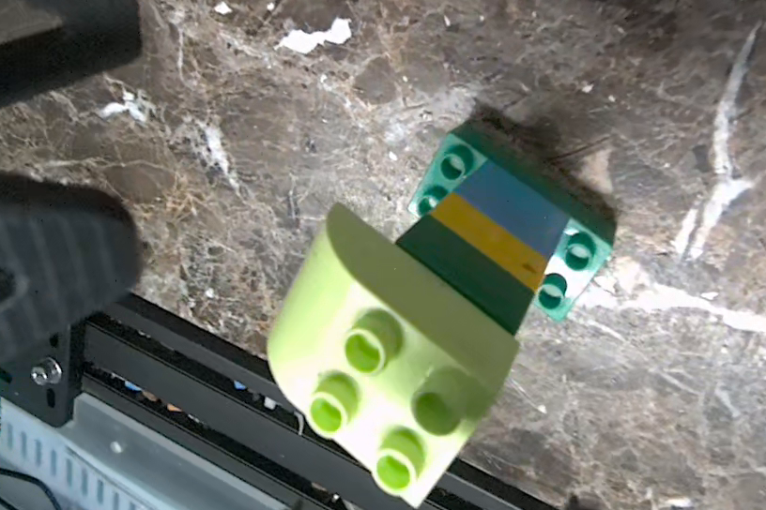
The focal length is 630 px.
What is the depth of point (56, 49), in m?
0.14
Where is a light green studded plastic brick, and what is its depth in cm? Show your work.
Pixel: (390, 360)
Endpoints: (289, 290), (473, 431)
Apparent span = sqrt((473 - 289)^2 + (431 - 290)^2) = 232 px
True span ≈ 4.5 cm
Distance from the camera = focal length * true span / apparent span = 630 * 4.5 / 232 = 12.2 cm
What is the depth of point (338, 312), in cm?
12.0
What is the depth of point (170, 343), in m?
0.30
